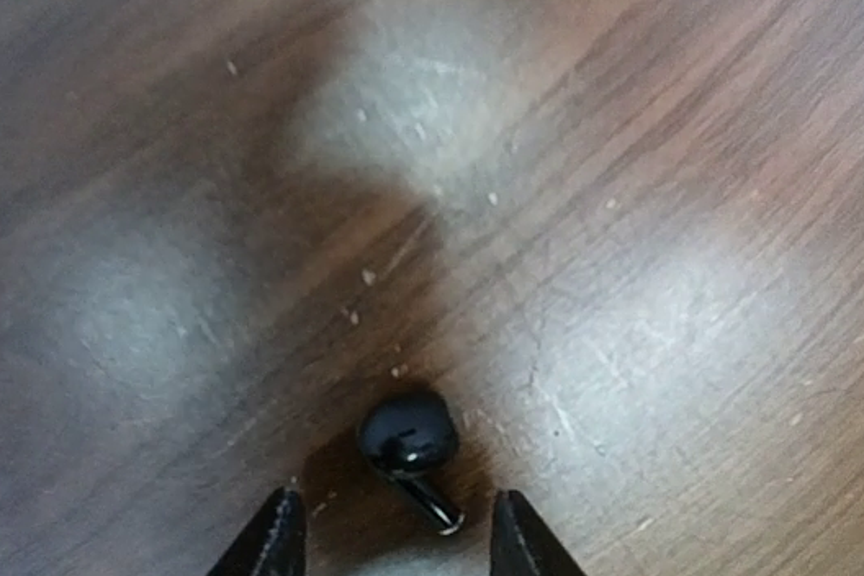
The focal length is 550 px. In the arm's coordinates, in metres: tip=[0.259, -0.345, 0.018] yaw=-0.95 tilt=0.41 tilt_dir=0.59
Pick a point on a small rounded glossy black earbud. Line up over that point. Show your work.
Small rounded glossy black earbud: at (408, 436)
Going straight down, the gripper lands at: (398, 505)
Gap right in the image: about 0.001 m
Gap up in the image: about 0.017 m
Image right, in the arm's axes = (cos(yaw), sin(yaw)) = (cos(-0.95), sin(-0.95)) = (0.582, -0.813)
Image up, in the arm's axes = (-sin(yaw), cos(yaw)) = (0.813, 0.582)
Move = gap right * image right + gap up * image up = 0.001 * (0.582, -0.813) + 0.017 * (0.813, 0.582) = (0.014, 0.009) m
Target = tip + move = (0.259, -0.345) + (0.014, 0.009) = (0.273, -0.336) m
Distance to move = sqrt(0.014^2 + 0.009^2) = 0.017 m
Lined up before the move (within 0.02 m)? 0.017 < 0.02, so yes
